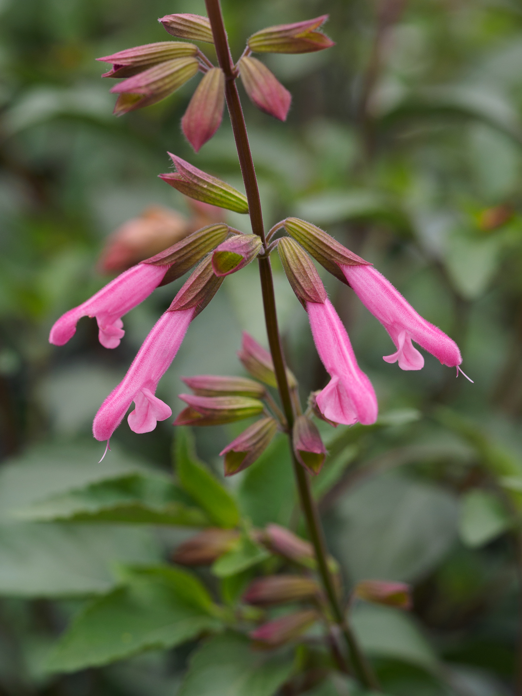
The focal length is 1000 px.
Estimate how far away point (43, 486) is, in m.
0.331
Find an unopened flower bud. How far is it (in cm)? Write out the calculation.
Position in the image: (145, 57)
Edge pixels: (102, 75), (196, 46)
Size in the image = sqrt((196 - 102)^2 + (75 - 46)^2) = 98 px
True size ≈ 2.1 cm
Depth = focal length * true size / size in the image = 1000 * 2.1 / 98 = 21.4 cm
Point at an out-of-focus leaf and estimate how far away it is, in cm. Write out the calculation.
Position in the image: (121, 504)
Edge pixels: (12, 512), (193, 502)
Size in the image = sqrt((193 - 12)^2 + (512 - 502)^2) = 181 px
True size ≈ 4.9 cm
Depth = focal length * true size / size in the image = 1000 * 4.9 / 181 = 27.1 cm
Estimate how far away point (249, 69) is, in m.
0.206
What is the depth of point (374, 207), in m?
0.364
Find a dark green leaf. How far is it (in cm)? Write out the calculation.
Position in the image: (136, 619)
Edge pixels: (49, 658), (205, 590)
Size in the image = sqrt((205 - 49)^2 + (658 - 590)^2) = 170 px
True size ≈ 4.6 cm
Depth = focal length * true size / size in the image = 1000 * 4.6 / 170 = 27.1 cm
